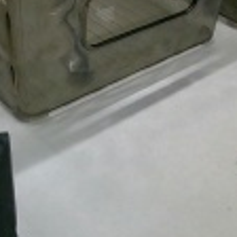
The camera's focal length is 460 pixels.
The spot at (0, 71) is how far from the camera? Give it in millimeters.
224 millimeters
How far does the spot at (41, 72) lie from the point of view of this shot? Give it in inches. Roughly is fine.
9 inches
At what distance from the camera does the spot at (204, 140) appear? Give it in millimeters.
232 millimeters
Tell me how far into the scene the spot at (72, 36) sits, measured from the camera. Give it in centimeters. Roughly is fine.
22 centimeters
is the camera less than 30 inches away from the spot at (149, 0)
yes
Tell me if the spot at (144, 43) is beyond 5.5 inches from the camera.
yes
